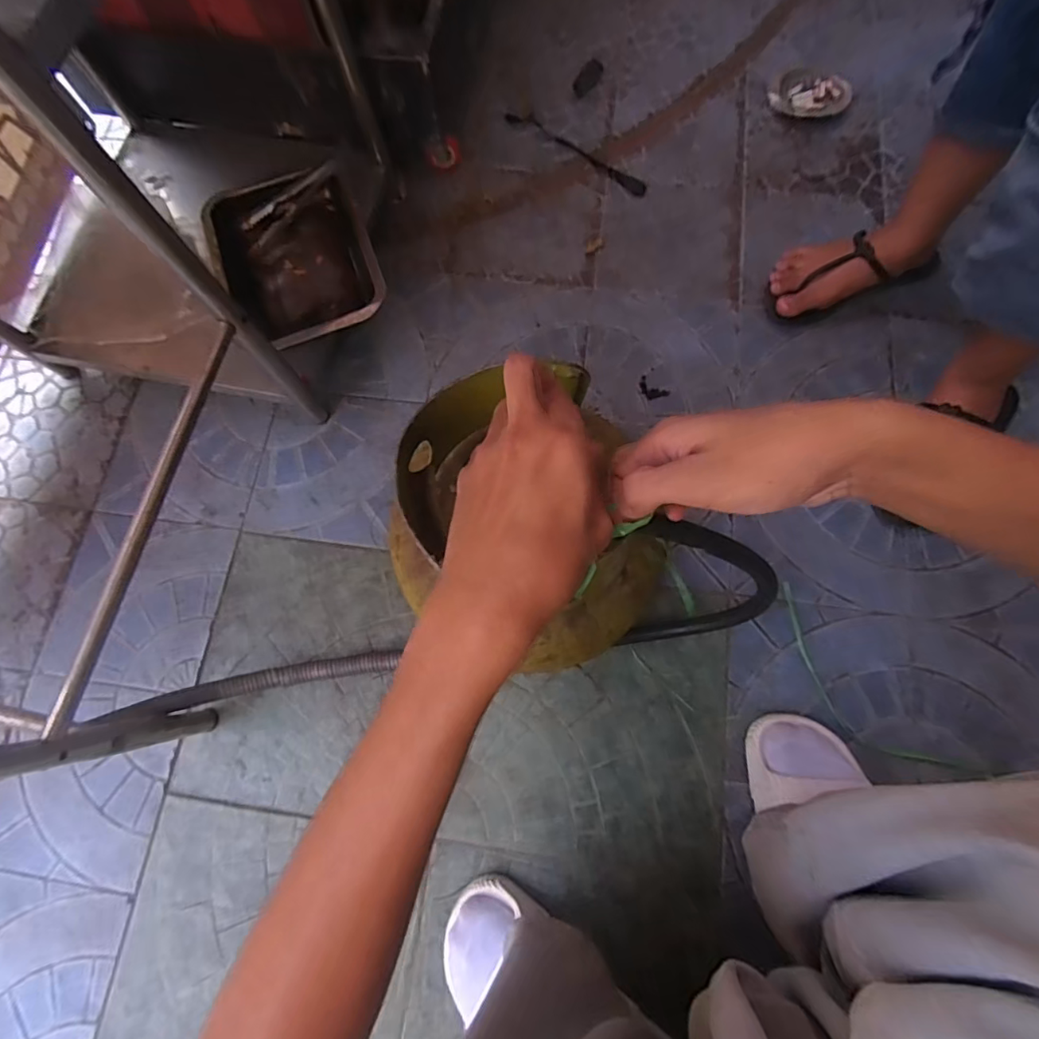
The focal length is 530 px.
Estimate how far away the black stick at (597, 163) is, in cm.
77.9
